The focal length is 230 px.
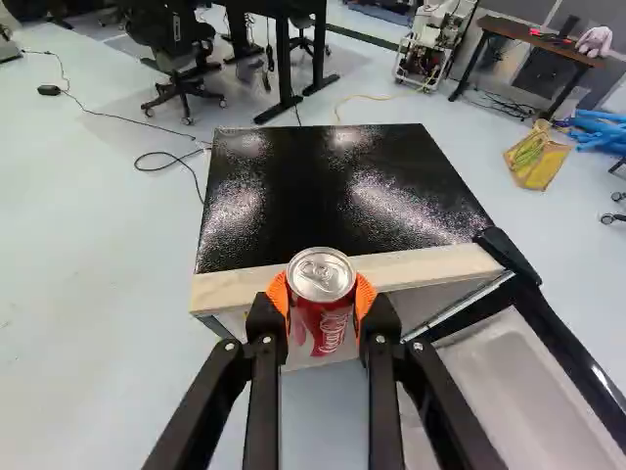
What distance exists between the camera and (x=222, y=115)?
195.5 cm

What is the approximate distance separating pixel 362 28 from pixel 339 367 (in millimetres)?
4607

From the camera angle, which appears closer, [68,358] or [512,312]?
[512,312]

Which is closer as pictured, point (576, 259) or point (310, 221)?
point (310, 221)

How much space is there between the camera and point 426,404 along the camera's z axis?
106 millimetres

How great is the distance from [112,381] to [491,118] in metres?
3.40

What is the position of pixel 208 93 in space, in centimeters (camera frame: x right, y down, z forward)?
(-95.4, -126.1, 195.8)

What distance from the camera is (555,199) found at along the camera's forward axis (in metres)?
1.73

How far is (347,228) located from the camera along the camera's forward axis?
1.184 feet

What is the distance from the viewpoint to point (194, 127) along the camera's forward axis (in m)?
1.82

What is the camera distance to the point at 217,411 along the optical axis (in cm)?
10.4

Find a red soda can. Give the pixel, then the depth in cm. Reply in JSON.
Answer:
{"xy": [321, 330], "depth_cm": 19.5}

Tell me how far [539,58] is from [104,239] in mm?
3902

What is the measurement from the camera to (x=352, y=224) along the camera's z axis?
14.42 inches

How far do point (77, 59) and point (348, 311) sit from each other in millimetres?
4036

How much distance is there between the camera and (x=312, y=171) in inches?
16.88

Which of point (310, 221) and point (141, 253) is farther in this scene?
point (141, 253)

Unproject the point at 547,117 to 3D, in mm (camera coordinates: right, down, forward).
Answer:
(2276, -1274, 2296)
